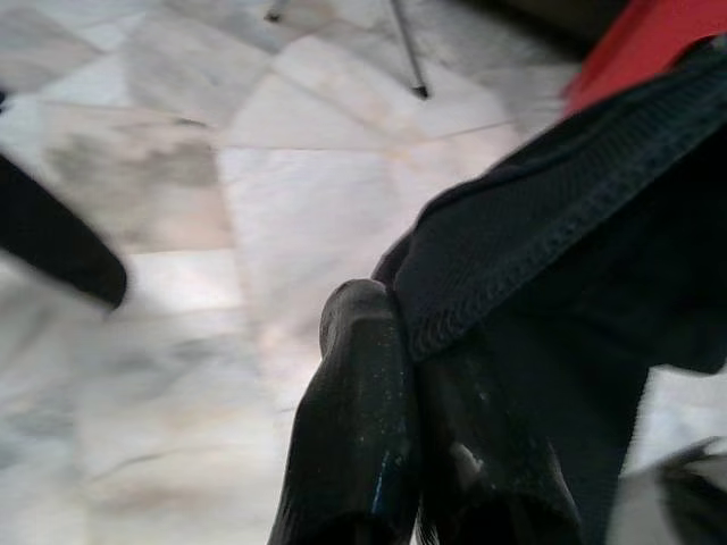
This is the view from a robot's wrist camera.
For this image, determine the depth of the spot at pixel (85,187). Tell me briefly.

Close to 841 mm.

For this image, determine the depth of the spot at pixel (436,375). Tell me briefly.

Close to 63 mm.

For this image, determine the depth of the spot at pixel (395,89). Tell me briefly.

Close to 1003 mm.

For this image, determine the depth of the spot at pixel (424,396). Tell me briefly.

Close to 62 mm.

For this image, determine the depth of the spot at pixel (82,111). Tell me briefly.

Close to 900 mm.

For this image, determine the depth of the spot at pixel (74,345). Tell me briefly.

Close to 764 mm.

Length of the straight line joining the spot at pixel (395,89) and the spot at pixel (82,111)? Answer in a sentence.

It comes to 639 mm.

